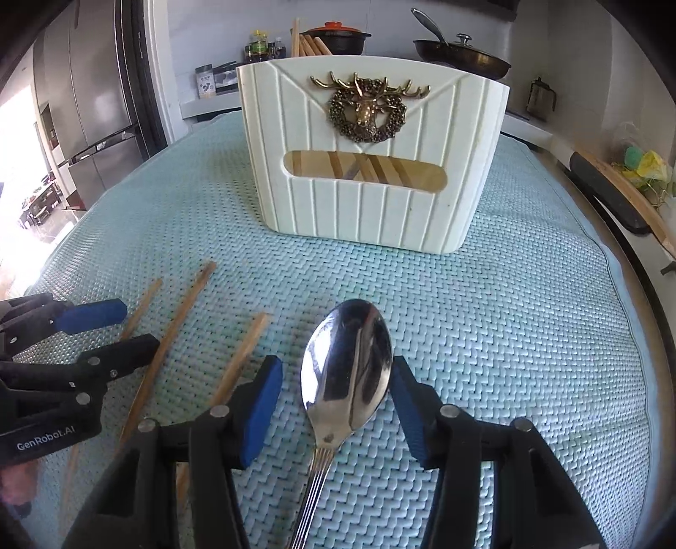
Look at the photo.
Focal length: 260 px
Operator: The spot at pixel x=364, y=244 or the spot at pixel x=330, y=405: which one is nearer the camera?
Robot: The spot at pixel x=330, y=405 is in front.
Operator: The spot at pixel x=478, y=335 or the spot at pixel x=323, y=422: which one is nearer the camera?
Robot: The spot at pixel x=323, y=422 is in front.
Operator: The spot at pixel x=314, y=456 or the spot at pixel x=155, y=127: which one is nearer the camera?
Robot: The spot at pixel x=314, y=456 is in front.
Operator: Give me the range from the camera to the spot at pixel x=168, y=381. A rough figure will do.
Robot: The camera is 0.12 m from the spot at pixel x=168, y=381.
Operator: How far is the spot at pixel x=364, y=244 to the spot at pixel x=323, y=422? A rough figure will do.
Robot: Best guess: 0.12 m.
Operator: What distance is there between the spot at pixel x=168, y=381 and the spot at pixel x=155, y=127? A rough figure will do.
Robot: Approximately 0.81 m.
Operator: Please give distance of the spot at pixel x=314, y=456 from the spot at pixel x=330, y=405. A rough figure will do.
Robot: I get 0.03 m.
